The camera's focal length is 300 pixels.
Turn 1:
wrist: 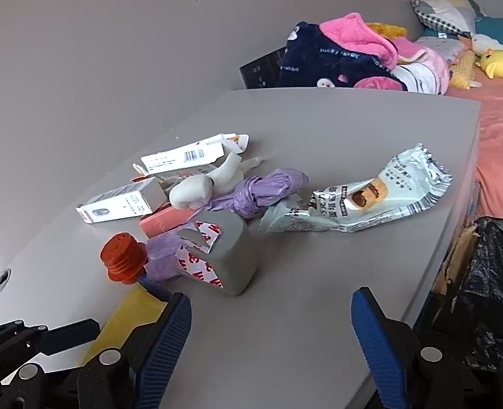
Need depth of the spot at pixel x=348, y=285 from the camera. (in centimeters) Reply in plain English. I'd say 18 centimetres.
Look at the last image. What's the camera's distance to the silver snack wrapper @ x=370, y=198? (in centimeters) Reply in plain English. 21 centimetres, roughly.
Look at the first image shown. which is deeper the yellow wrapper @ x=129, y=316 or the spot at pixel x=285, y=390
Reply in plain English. The yellow wrapper @ x=129, y=316, by depth.
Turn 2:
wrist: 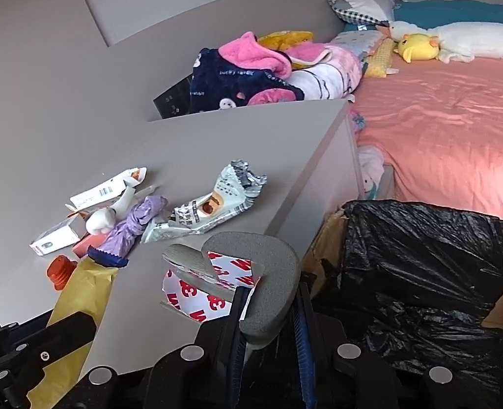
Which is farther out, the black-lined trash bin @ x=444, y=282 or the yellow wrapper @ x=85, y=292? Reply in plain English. I'd go with the black-lined trash bin.
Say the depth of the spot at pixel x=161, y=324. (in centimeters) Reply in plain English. It's 23 centimetres away.
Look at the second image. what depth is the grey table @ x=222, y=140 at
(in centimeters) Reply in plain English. Approximately 44 centimetres.
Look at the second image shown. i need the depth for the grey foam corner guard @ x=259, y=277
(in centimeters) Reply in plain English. It's about 10 centimetres away.
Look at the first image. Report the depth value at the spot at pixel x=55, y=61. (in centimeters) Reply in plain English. 37 centimetres or so.
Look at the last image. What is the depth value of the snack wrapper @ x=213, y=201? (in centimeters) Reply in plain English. That's 29 centimetres.
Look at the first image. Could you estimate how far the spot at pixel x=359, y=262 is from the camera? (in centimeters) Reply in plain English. I'd estimate 19 centimetres.
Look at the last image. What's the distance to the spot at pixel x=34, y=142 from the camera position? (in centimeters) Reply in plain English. The depth is 48 centimetres.
